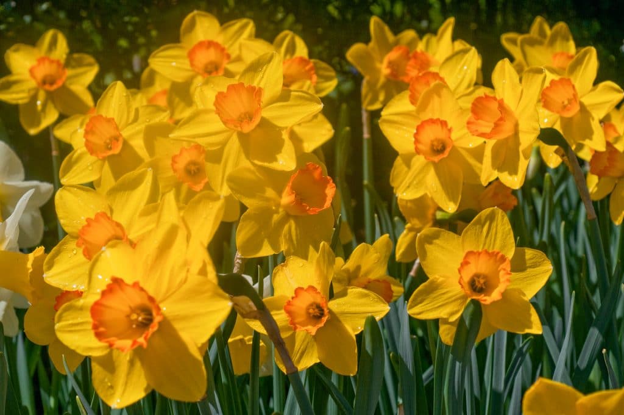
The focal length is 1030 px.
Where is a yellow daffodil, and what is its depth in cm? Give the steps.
Location: (146, 318)
Edges: (117, 407), (175, 225)
Apparent span = sqrt((175 - 117)^2 + (407 - 225)^2) = 191 px
Real span: about 9.2 cm
Depth = focal length * real span / apparent span = 1030 * 9.2 / 191 = 49.6 cm
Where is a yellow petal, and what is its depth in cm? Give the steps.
Location: (337, 346)
Edges: (329, 311), (347, 375)
Apparent span = sqrt((347 - 329)^2 + (375 - 311)^2) = 66 px
Real span: about 3.8 cm
Depth = focal length * real span / apparent span = 1030 * 3.8 / 66 = 59.3 cm
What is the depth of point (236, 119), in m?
0.646
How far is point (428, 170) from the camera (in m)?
0.716
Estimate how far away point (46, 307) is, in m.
0.596
